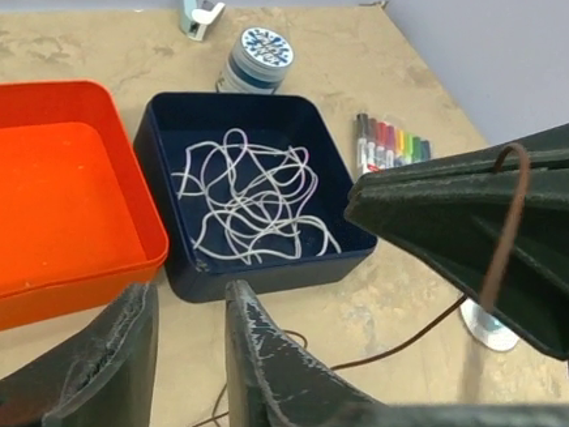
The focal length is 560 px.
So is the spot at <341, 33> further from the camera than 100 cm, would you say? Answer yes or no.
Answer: No.
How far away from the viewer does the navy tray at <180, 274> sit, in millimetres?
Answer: About 445 mm.
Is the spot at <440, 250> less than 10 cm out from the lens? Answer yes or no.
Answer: No.
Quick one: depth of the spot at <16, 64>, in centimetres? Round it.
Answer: About 52 cm.
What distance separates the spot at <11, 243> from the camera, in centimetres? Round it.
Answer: About 42 cm.
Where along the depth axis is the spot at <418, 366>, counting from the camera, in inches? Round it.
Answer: About 21 in.
